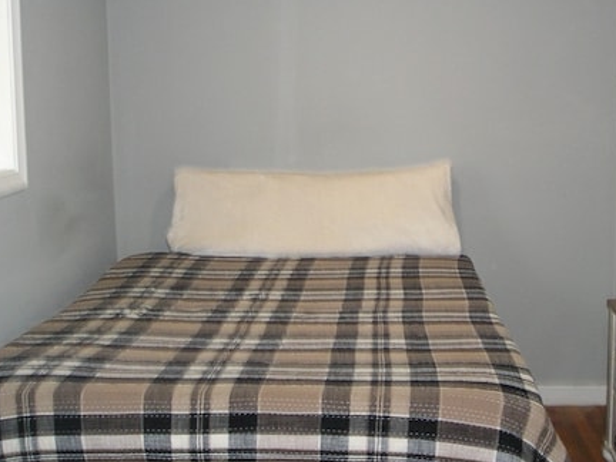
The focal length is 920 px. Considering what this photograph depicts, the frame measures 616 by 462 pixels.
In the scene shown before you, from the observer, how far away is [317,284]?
325cm

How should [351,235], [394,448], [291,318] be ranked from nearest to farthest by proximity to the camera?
[394,448], [291,318], [351,235]

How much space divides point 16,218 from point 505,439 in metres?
1.74

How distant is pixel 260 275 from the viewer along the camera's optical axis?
133 inches

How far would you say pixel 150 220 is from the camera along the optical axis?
407 cm

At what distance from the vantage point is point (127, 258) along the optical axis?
3.69m

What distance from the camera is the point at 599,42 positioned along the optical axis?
3762 millimetres

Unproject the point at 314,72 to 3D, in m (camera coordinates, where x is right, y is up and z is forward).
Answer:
(0.03, 0.68, 3.90)

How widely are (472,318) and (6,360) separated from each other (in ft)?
4.39

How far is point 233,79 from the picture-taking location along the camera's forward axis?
3932 mm

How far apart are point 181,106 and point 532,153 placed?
59.8 inches

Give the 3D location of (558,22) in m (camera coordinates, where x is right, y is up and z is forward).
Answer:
(1.05, 0.87, 3.77)

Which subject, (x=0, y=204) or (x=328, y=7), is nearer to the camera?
(x=0, y=204)

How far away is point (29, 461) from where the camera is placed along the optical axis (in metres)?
2.27

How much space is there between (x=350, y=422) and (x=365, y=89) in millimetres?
1998

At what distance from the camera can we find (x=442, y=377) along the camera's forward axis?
2.31 m

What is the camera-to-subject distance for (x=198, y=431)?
2220mm

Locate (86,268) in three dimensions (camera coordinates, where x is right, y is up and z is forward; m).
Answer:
(-0.88, -0.15, 3.69)

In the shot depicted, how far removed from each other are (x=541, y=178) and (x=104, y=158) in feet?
6.09

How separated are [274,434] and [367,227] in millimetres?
1561

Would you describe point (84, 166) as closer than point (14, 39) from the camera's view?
No

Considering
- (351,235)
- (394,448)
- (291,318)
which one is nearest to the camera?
(394,448)

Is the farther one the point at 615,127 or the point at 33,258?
the point at 615,127
